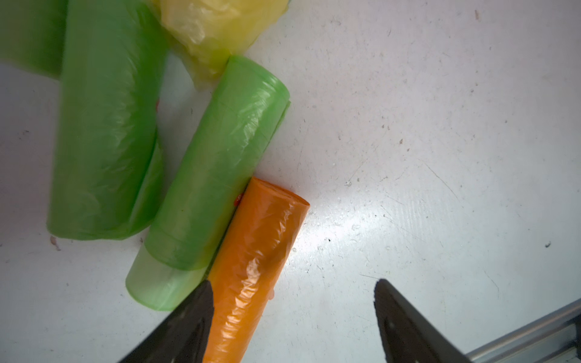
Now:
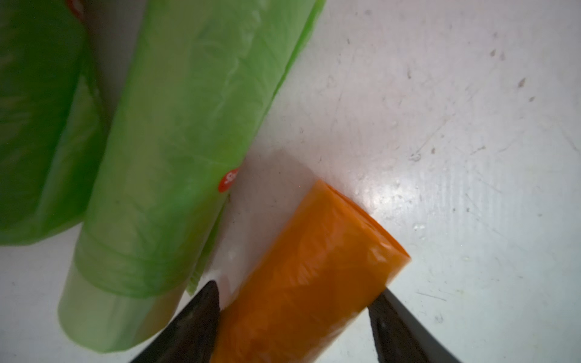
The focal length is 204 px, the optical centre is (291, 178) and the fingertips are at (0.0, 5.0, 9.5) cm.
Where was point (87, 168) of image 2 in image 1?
[154, 194]
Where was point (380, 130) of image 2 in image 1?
[326, 168]
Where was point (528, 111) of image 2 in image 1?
[407, 156]
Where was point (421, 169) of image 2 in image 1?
[353, 191]
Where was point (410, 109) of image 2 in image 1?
[342, 156]
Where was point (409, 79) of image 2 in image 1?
[340, 140]
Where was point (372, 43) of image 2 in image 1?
[317, 122]
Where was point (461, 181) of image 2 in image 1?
[377, 198]
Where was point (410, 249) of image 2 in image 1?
[352, 243]
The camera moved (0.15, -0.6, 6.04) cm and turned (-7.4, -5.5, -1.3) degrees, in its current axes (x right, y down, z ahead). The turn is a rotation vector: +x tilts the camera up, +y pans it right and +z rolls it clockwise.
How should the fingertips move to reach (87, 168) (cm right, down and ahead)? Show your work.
Same point in image 1: (154, 194)
Lens distortion: small
Corrected for the turn = (154, 194) rotated by (7.4, 5.5, 1.3) degrees = (181, 165)
Disparity in x = 181 − 87 = 94 px
Pixels from centre = 181 − 291 = -110 px
Depth = (focal length × move right − pixels from centre × move ahead) ÷ disparity = (204 × 0.15 − (-110) × 6.04) ÷ 94 = (30.6 − (-664.4)) ÷ 94 = 695 ÷ 94 = 7.4 cm
Right of the camera = (x − centre x) × depth ÷ focal length = (87 − 291) × 7.4 ÷ 204 = -7.4 cm
Down from the camera = (y − centre y) × depth ÷ focal length = (168 − 178) × 7.4 ÷ 204 = -0.4 cm
Offset = (right, down, depth) − fingertips = (-7.4, -0.4, 7.4) − (0.0, 5.0, 9.5) = (-7.4, -5.4, -2.1) cm
If I closed now, would that point be between the fingertips? no
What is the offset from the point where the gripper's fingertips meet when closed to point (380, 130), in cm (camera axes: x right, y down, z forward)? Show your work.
Same point in image 1: (326, 168)
Lens distortion: small
Corrected for the turn = (326, 168) rotated by (7.4, 5.5, 1.3) degrees = (348, 142)
Disparity in x = 348 − 380 = -32 px
Pixels from centre = 348 − 291 = 57 px
Depth = (focal length × move right − pixels from centre × move ahead) ÷ disparity = (204 × 0.15 − 57 × 6.04) ÷ (-32) = (30.6 − 344.28) ÷ (-32) = -313.68 ÷ (-32) = 9.8 cm
Right of the camera ≈ 4.3 cm
Down from the camera ≈ -2.1 cm
Offset = (right, down, depth) − fingertips = (4.3, -2.1, 9.8) − (0.0, 5.0, 9.5) = (4.3, -7.1, 0.3) cm
If I closed now, would that point be between the fingertips? no
